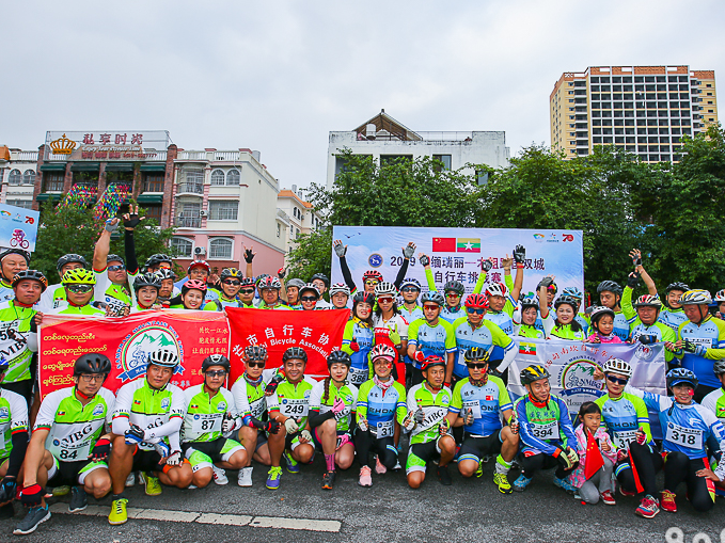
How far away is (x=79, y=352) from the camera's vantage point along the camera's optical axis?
5.31 meters

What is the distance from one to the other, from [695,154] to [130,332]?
700 inches

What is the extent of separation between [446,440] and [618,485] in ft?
5.92

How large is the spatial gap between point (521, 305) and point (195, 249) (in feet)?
112

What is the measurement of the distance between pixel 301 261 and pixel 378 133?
18.8m

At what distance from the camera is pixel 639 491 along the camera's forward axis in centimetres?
444

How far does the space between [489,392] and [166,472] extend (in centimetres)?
353

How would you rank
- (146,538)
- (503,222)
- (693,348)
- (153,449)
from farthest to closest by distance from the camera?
(503,222) > (693,348) > (153,449) > (146,538)

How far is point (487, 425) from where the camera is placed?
5.44 metres

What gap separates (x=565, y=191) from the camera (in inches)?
607

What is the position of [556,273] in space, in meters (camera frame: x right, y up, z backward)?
(4.81, -0.05, -11.56)

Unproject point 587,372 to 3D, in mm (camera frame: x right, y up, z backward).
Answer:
(2794, -1253, -5799)

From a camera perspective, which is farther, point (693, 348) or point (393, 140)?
point (393, 140)

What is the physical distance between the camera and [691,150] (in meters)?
15.8

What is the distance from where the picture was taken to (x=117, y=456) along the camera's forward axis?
451 centimetres

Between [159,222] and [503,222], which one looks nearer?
[503,222]

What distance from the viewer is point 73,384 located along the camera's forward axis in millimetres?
5150

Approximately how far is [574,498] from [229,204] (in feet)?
120

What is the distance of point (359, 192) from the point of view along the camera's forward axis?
1669 cm

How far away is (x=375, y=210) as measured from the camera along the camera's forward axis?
16324 millimetres

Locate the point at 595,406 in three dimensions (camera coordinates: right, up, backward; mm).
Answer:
(2424, -1408, -4874)

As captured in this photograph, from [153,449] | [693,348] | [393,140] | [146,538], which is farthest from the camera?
[393,140]
